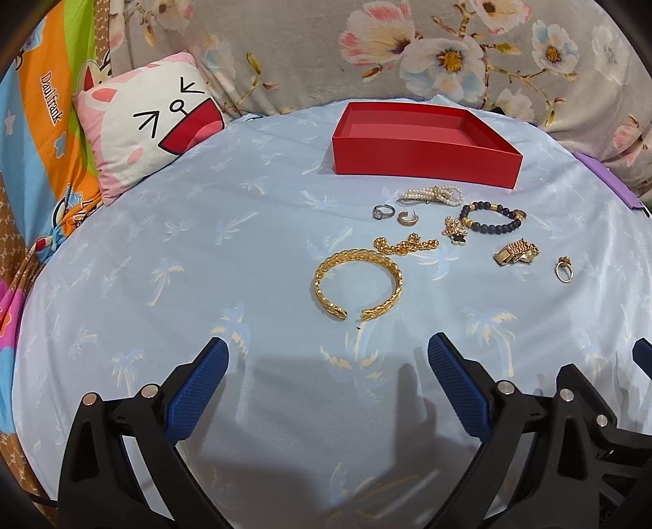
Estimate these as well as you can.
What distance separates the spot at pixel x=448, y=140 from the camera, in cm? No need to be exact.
37 centimetres
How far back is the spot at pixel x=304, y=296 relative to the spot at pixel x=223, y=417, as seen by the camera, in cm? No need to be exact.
6 centimetres
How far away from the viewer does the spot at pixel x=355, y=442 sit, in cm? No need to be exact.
10 centimetres
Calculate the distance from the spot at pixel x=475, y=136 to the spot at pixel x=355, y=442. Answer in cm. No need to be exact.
48 centimetres
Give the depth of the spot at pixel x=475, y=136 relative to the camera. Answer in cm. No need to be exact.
35 centimetres
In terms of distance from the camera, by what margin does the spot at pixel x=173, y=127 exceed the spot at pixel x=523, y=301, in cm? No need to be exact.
27 centimetres
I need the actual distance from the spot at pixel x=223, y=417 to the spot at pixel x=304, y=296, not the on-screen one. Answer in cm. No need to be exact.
9 centimetres
